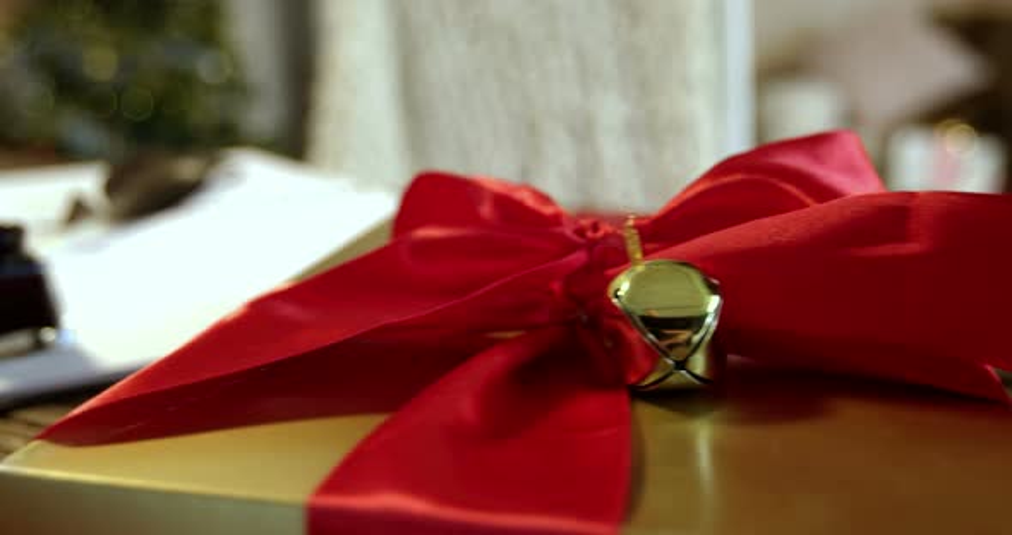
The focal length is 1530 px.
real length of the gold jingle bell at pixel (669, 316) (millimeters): 36
